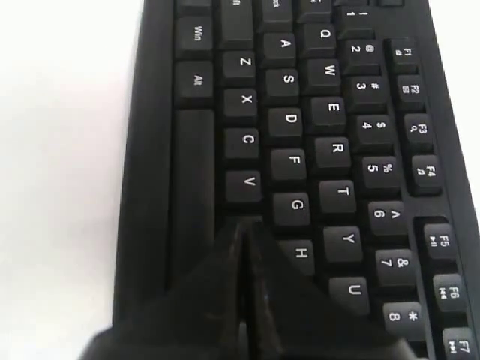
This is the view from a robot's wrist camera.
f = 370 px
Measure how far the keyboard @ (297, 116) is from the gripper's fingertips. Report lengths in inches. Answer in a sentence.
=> Measured from the fingertips, the keyboard @ (297, 116) is 2.8 inches away.
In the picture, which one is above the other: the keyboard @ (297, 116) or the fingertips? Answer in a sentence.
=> In the picture, the keyboard @ (297, 116) is above the fingertips.
